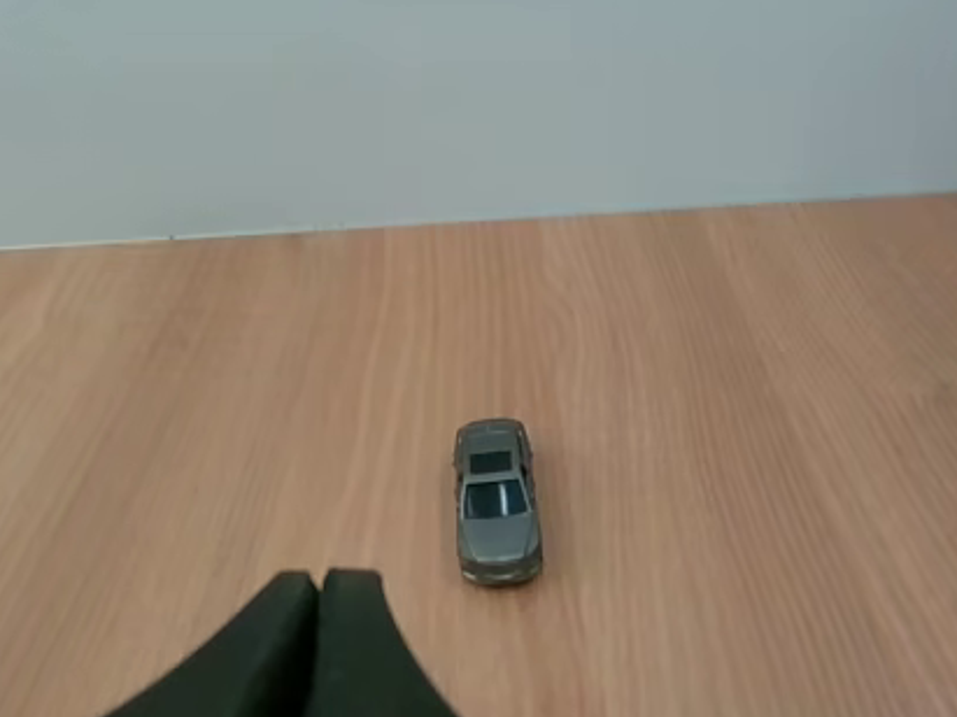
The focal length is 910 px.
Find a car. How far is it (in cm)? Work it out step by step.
Position in the image: (492, 457)
Endpoints: (458, 502), (534, 500)
Size in the image = √((534 - 458)² + (502 - 500)²) = 76 px
True size ≈ 2.4 cm
Distance from the camera = focal length × true size / size in the image = 910 × 2.4 / 76 = 28.7 cm
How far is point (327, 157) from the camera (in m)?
0.469
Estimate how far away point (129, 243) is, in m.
0.493
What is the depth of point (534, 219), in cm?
46.7
